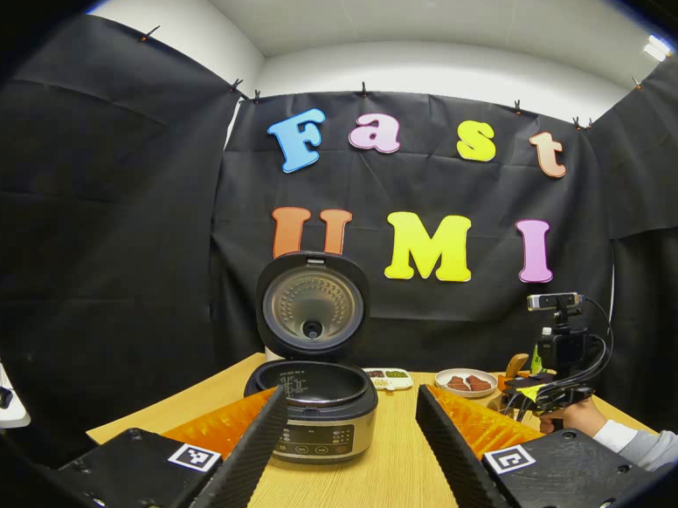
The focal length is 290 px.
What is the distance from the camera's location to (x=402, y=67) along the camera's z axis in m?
1.15

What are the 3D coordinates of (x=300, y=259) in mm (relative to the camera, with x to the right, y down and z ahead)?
(-67, 11, 488)

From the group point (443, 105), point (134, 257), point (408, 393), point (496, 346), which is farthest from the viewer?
point (443, 105)

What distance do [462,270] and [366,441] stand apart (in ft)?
2.77

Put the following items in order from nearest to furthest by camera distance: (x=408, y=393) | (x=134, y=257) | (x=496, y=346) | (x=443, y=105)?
1. (x=408, y=393)
2. (x=134, y=257)
3. (x=496, y=346)
4. (x=443, y=105)

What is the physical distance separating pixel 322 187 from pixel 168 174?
0.63 metres

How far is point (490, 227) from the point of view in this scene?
1.01 m

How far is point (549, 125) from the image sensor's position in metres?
0.98

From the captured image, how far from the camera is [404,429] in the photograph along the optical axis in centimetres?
47.0

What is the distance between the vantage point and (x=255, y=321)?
3.451 feet

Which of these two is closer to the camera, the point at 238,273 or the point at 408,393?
the point at 408,393

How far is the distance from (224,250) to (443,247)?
0.87 m

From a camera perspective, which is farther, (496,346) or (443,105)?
(443,105)

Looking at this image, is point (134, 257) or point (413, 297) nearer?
point (134, 257)

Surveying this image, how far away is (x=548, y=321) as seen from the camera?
2.906 feet

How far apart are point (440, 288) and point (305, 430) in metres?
0.84

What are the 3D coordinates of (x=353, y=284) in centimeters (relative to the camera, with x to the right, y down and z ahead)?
(2.6, 6.5, 51.2)

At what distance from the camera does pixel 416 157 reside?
107.9 centimetres

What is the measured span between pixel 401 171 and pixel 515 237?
0.57 metres

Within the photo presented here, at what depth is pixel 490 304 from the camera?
3.153 ft

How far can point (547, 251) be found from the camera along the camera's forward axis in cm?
91.7

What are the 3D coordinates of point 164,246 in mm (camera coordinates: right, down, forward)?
(-637, -42, 875)

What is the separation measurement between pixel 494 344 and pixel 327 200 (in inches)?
37.67
